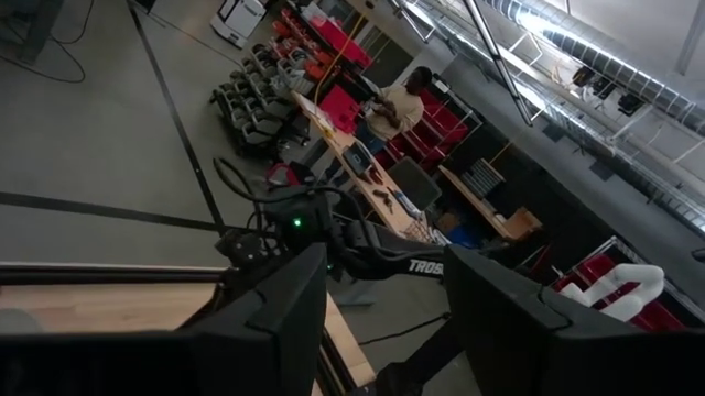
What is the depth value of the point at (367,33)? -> 539.2 centimetres, roughly.
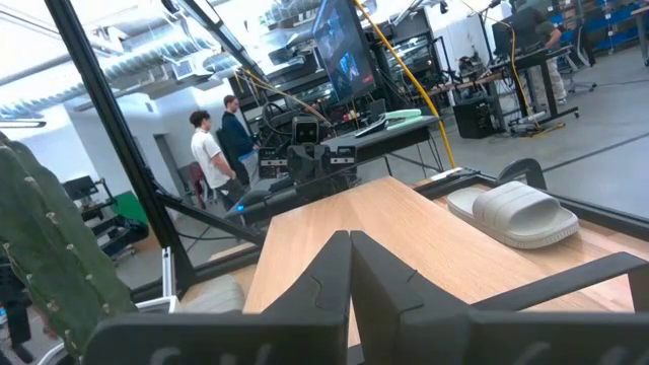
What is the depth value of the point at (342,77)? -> 123.6 centimetres, roughly.
